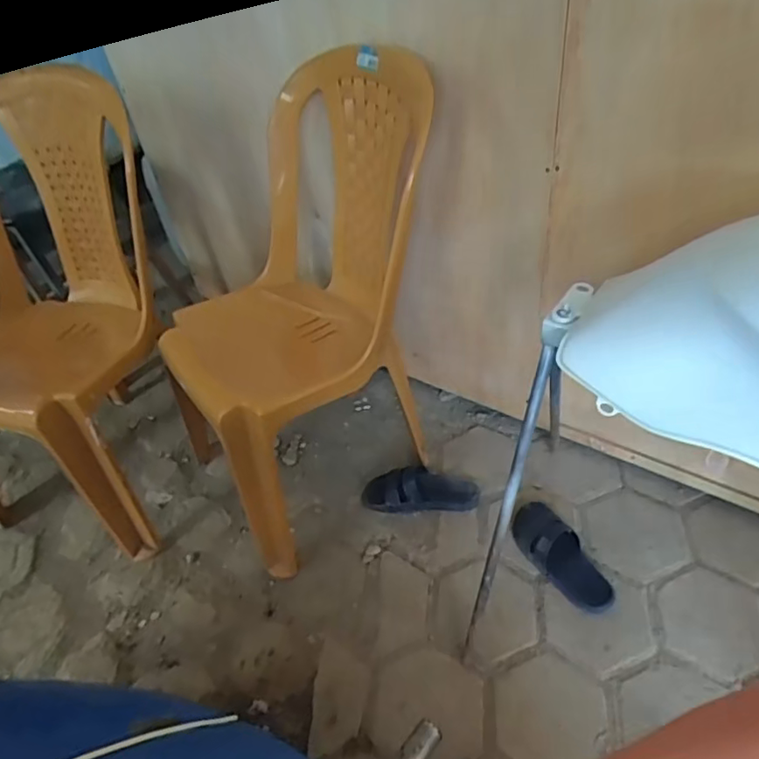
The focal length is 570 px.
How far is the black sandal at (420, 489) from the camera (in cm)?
128.7
